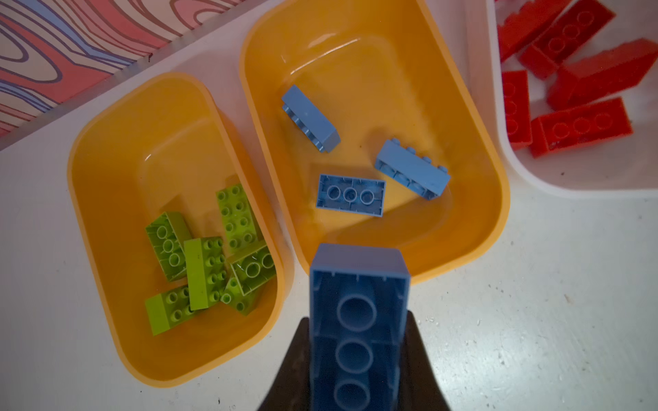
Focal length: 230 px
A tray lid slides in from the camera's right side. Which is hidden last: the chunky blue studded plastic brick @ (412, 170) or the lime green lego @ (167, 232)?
the lime green lego
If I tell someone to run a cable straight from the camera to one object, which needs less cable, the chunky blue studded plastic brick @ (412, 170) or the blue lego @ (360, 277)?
the blue lego
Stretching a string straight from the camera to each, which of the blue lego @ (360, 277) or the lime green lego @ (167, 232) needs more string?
the lime green lego
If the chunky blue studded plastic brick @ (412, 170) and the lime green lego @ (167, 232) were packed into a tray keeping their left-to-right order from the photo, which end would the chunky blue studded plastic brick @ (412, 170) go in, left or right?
right
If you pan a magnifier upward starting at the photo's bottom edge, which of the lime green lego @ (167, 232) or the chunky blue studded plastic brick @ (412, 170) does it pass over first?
the lime green lego
